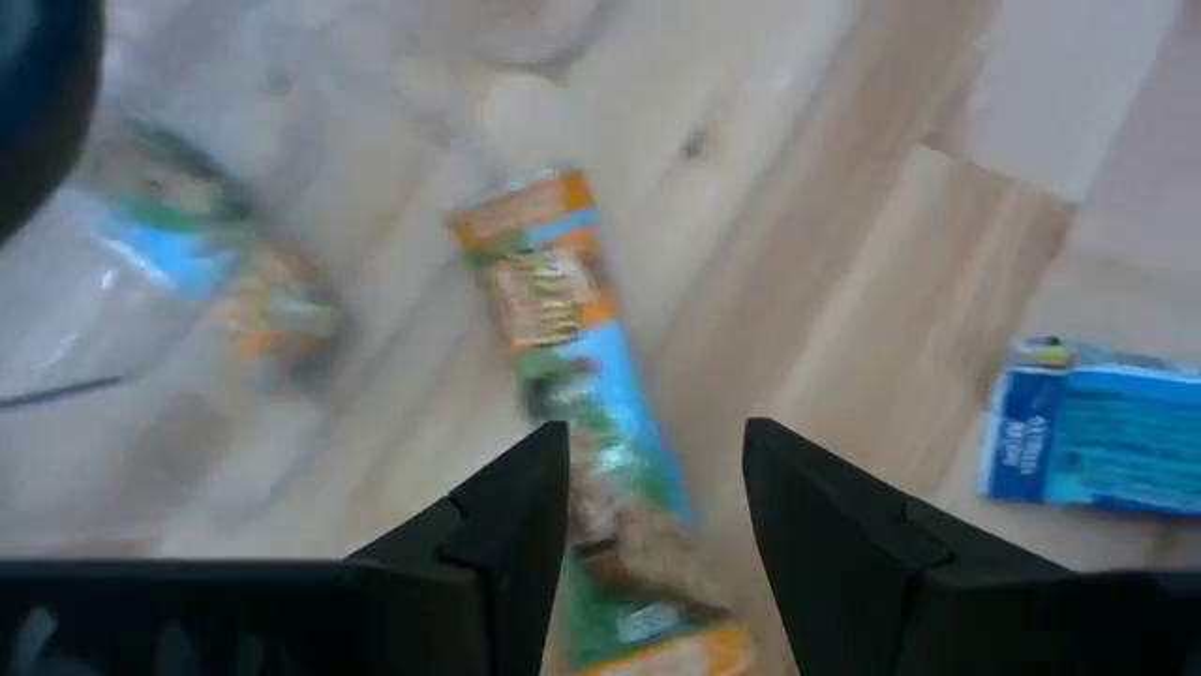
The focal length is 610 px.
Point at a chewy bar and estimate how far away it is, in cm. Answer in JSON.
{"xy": [1094, 412], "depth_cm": 13.8}
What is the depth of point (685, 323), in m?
0.173
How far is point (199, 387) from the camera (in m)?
0.194
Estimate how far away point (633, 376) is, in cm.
15.9
